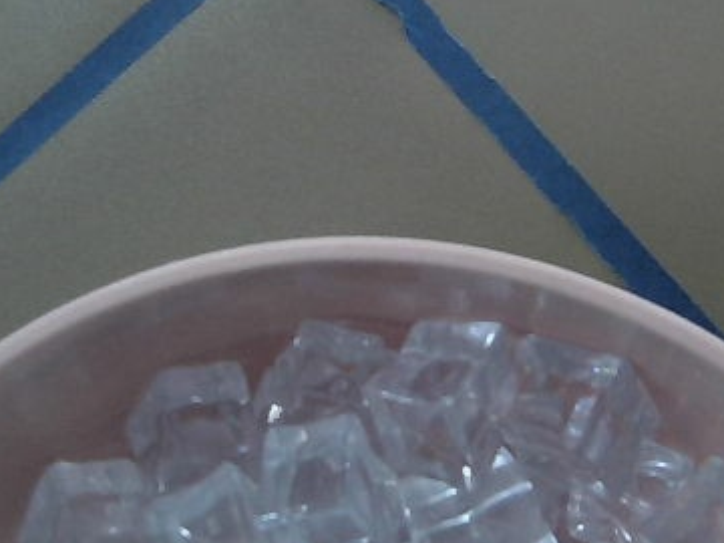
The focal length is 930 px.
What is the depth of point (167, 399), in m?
0.188
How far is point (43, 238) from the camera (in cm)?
24.3
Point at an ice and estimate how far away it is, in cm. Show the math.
Pixel: (194, 423)
Edge pixels: (130, 440), (250, 406)
Apparent size = sqrt((250 - 130)**2 + (440 - 406)**2) = 125 px
Physical size ~ 2.6 cm
Depth = focal length * physical size / apparent size = 930 * 2.6 / 125 = 19.3 cm
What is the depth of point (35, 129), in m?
0.245
